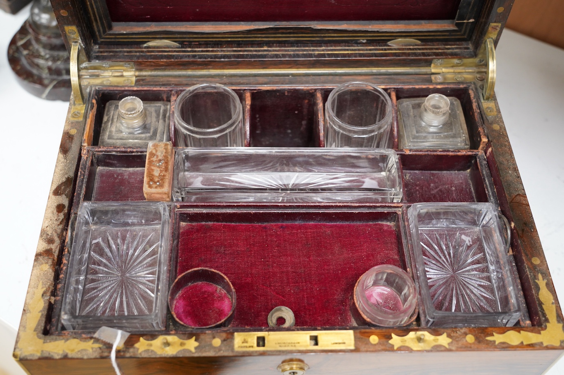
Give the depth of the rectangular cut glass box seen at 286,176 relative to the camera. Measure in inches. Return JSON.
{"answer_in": 21.8}
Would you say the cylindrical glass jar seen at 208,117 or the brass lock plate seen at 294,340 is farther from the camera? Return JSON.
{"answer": "cylindrical glass jar"}
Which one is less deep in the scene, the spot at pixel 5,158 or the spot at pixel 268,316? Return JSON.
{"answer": "spot at pixel 268,316"}
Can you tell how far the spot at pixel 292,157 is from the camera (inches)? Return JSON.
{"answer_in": 21.8}
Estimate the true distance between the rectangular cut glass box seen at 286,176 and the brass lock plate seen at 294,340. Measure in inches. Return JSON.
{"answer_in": 4.8}
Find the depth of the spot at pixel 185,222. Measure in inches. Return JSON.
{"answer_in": 21.0}
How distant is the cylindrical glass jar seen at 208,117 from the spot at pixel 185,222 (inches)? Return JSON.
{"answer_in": 3.3}
